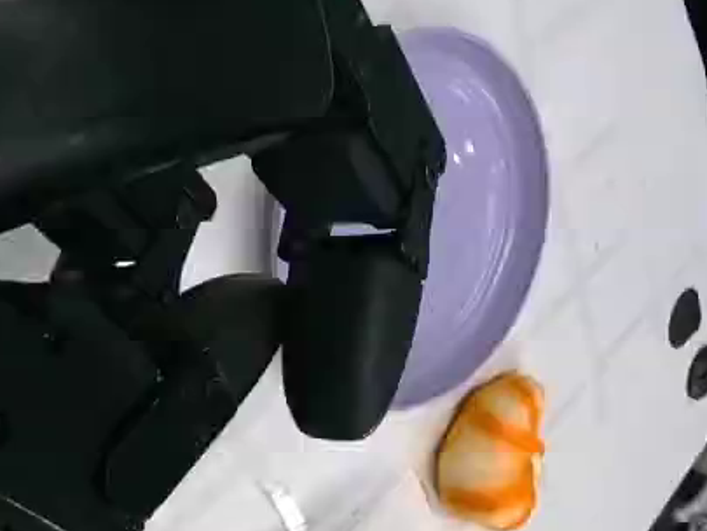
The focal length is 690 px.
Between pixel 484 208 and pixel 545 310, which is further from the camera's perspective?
pixel 545 310

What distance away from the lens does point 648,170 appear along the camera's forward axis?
0.541m

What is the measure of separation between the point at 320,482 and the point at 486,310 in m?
0.142

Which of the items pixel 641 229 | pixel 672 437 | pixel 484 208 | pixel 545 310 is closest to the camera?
pixel 484 208

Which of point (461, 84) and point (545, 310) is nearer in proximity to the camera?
point (461, 84)

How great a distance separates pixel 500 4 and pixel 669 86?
0.701 ft

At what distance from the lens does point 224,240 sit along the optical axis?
0.308 meters

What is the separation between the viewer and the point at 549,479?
1.756 ft

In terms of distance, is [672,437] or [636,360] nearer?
[636,360]

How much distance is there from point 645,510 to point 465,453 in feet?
1.152

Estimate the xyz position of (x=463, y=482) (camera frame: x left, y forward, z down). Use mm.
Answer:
(-68, 423, 135)

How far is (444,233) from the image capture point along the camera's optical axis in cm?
39.1

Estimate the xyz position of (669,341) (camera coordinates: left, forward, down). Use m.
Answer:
(-0.289, 0.628, 0.070)

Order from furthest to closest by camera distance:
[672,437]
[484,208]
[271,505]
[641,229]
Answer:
1. [672,437]
2. [641,229]
3. [484,208]
4. [271,505]

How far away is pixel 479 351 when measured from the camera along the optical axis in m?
0.407

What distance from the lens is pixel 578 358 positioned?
0.530 m

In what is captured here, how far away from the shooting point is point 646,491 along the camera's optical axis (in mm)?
662

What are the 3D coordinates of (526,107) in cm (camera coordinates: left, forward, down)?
(-9.6, 38.7, -8.8)

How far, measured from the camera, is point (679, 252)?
60.6cm

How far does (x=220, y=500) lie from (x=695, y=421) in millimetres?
563

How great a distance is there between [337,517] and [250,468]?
7.6 centimetres

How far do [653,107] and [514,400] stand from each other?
258 millimetres

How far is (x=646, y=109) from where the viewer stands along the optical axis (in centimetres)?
52.3
